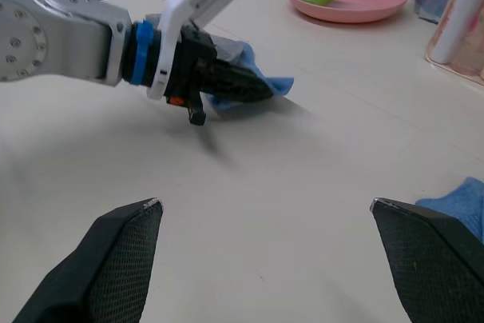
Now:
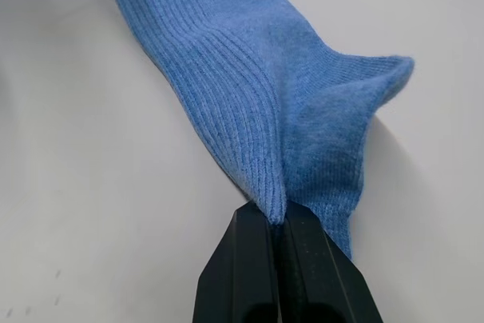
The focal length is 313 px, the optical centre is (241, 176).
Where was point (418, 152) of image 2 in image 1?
[257, 168]
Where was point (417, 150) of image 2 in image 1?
[256, 168]
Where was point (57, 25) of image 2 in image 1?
[76, 156]
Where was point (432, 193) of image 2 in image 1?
[264, 183]
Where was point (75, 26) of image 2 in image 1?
[85, 154]
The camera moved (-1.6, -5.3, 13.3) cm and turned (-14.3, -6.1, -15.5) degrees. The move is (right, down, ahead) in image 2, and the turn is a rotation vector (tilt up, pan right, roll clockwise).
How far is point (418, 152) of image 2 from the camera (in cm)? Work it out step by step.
Same point in image 1: (257, 168)
Lens distortion: small
Without the rotation = (257, 168) rotated by (14.3, 6.1, 15.5) degrees = (304, 98)
Shift in x = 304 - 418 = -114 px
Pixels from centre = 304 - 241 = 63 px
Depth = (focal length × move right - pixels from centre × move ahead) / shift = (313 × (-1.6) - 63 × 13.3) / (-114) = (-500.8 - 837.9) / (-114) = -1338.7 / (-114) = 11.7 cm
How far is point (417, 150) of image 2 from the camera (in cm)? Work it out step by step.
Same point in image 1: (256, 168)
Lens distortion: small
Without the rotation = (256, 168) rotated by (14.3, 6.1, 15.5) degrees = (303, 97)
Shift in x = 303 - 417 = -114 px
Pixels from centre = 303 - 241 = 62 px
Depth = (focal length × move right - pixels from centre × move ahead) / shift = (313 × (-1.6) - 62 × 13.3) / (-114) = (-500.8 - 824.6) / (-114) = -1325.4 / (-114) = 11.6 cm
